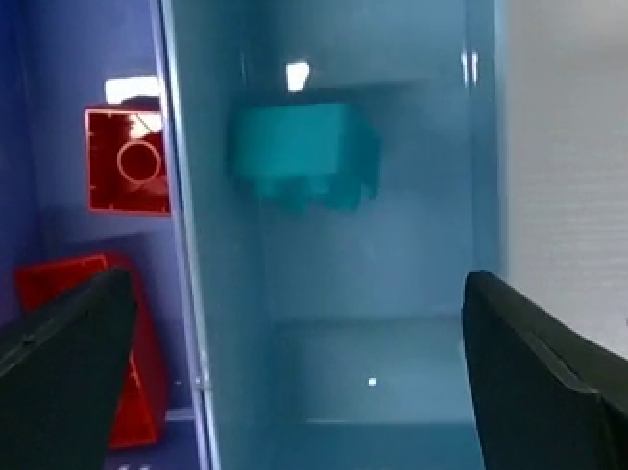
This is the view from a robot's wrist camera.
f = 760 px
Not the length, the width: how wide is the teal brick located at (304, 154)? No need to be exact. The true width of the teal brick located at (304, 154) is 3 centimetres.
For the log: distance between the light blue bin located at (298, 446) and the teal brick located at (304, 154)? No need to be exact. Going straight from the light blue bin located at (298, 446) to the teal brick located at (304, 154) covers 10 centimetres.
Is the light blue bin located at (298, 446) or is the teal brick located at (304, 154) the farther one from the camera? Checking the light blue bin located at (298, 446) against the teal brick located at (304, 154), the farther from the camera turns out to be the light blue bin.
